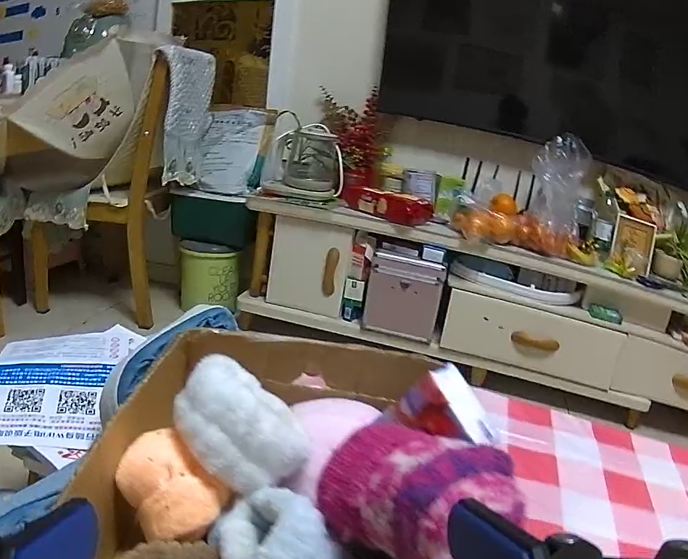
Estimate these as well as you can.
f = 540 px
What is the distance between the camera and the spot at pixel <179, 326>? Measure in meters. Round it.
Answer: 0.6 m
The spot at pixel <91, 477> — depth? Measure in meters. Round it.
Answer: 0.2 m
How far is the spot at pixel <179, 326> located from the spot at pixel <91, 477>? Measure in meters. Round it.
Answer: 0.4 m
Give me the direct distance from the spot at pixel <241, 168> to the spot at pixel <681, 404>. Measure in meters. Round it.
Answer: 1.5 m
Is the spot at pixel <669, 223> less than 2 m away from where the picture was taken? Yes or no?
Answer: yes
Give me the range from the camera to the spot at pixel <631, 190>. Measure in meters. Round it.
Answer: 1.4 m
